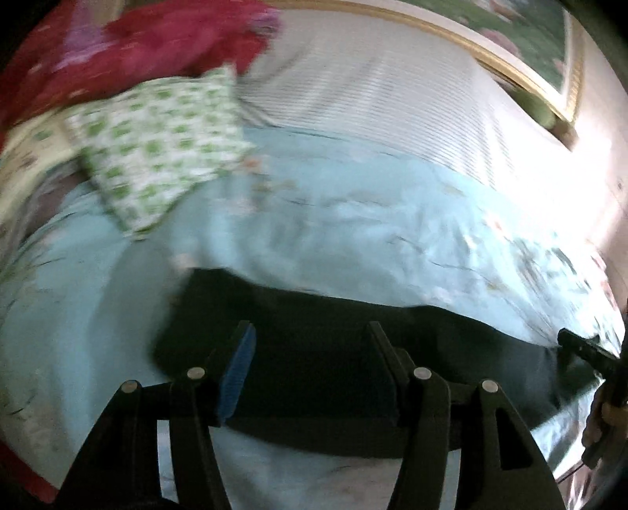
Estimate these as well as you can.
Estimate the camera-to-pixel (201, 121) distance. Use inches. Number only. 14.2
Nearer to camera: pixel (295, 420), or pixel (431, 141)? pixel (295, 420)
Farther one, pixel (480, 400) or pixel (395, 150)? pixel (395, 150)
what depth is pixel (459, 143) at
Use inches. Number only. 20.2
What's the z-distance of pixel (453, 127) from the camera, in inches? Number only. 19.2
